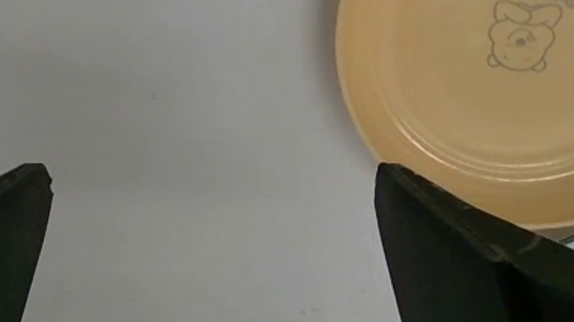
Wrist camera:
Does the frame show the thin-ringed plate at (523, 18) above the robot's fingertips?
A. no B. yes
B. yes
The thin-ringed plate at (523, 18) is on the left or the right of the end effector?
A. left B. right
B. right
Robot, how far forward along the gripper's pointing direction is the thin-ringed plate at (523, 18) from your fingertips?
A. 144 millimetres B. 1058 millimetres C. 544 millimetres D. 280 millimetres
A. 144 millimetres
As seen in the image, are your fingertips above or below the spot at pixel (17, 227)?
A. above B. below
A. above
